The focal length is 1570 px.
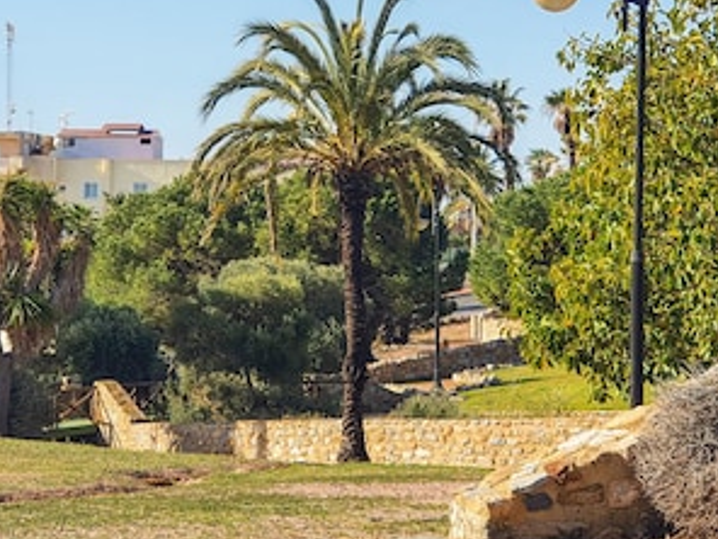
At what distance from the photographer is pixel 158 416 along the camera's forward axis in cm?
3664

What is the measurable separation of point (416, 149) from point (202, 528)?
493 inches

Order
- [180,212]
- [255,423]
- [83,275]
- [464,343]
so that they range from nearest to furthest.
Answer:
[255,423]
[83,275]
[180,212]
[464,343]

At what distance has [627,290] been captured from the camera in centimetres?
2037

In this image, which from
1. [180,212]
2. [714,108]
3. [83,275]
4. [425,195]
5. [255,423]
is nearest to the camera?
[714,108]

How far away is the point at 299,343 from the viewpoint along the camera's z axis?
3722cm

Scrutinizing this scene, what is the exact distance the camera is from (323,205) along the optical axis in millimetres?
48625

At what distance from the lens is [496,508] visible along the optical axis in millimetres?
10258

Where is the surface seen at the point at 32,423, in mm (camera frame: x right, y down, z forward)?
(-7103, 3346, 34175)

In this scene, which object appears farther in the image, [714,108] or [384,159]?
[384,159]

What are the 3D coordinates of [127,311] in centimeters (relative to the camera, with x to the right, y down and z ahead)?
(-595, 109, 4016)

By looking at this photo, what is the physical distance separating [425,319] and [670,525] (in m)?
46.6

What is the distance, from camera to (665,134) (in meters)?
19.2

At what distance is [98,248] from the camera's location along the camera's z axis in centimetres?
4747

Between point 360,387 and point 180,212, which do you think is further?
point 180,212

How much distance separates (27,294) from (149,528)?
20917 millimetres

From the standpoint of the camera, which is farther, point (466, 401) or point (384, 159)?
point (466, 401)

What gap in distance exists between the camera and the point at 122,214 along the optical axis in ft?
165

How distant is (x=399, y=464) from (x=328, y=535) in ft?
41.9

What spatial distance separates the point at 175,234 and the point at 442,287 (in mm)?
15159

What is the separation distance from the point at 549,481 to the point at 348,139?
15033 millimetres

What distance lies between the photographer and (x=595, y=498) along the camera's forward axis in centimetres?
1050

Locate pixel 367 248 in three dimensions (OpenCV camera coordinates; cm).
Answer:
(27, -66, 4979)
